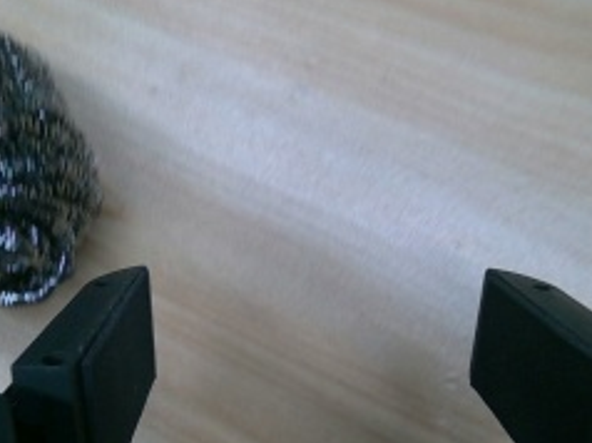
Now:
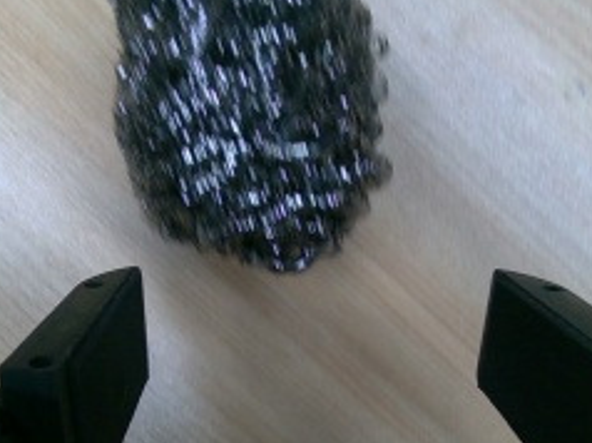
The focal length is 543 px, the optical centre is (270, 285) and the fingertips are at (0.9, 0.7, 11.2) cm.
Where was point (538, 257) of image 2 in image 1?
[317, 245]
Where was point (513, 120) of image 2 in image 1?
[251, 132]
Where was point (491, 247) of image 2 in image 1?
[266, 248]
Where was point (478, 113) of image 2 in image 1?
[217, 134]
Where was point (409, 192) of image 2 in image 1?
[170, 219]
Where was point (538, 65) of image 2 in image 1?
[258, 84]
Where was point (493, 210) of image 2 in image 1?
[257, 212]
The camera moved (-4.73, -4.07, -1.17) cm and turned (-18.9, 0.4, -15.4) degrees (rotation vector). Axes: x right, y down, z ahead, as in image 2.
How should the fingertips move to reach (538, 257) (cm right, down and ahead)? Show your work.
In image 1: (317, 245)
Lens distortion: small
Corrected for the turn = (317, 245) rotated by (18.9, -0.4, 15.4) degrees = (352, 71)
Parallax in x = 352 - 538 = -186 px
Pixels from centre = 352 - 270 = 82 px
Depth = (focal length * move right - pixels from centre * move ahead) / parallax = (543 * (-4.73) - 82 * (-1.17)) / (-186) = (-2568.39 - (-95.94)) / (-186) = -2472.45 / (-186) = 13.3 cm
Right of the camera = (x - centre x) * depth / focal length = (538 - 270) * 13.3 / 543 = 6.6 cm
Down from the camera = (y - centre y) * depth / focal length = (257 - 285) * 13.3 / 543 = -0.7 cm
From the fingertips = (right, down, depth) - fingertips = (6.6, -0.7, 13.3) - (0.9, 0.7, 11.2) = (5.7, -1.4, 2.1) cm
Between the fingers? no
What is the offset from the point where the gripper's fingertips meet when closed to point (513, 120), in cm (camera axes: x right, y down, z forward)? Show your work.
In image 1: (251, 132)
Lens distortion: small
Corrected for the turn = (251, 132) rotated by (18.9, -0.4, 15.4) degrees = (319, -88)
Parallax in y = -88 - 120 = -208 px
Pixels from centre = -88 - 285 = -373 px
Depth = (focal length * move down - pixels from centre * move ahead) / parallax = (543 * (-4.07) - (-373) * (-1.17)) / (-208) = (-2210.01 - 436.41) / (-208) = -2646.42 / (-208) = 12.7 cm
Right of the camera = (x - centre x) * depth / focal length = (513 - 270) * 12.7 / 543 = 5.7 cm
Down from the camera = (y - centre y) * depth / focal length = (120 - 285) * 12.7 / 543 = -3.9 cm
From the fingertips = (right, down, depth) - fingertips = (5.7, -3.9, 12.7) - (0.9, 0.7, 11.2) = (4.8, -4.6, 1.5) cm
Between the fingers? no
